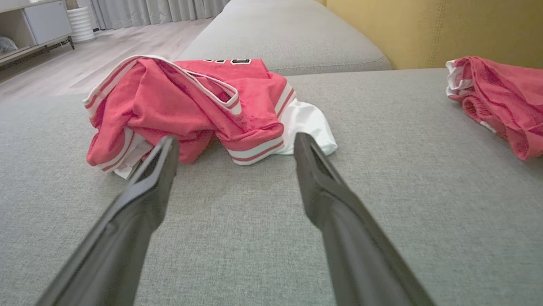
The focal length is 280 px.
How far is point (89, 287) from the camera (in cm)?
5.6
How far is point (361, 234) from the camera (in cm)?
6.7
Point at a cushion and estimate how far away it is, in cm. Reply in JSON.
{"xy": [281, 29], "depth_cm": 83.5}
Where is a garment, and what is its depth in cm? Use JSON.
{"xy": [197, 100], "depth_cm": 25.9}
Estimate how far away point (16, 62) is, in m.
2.812
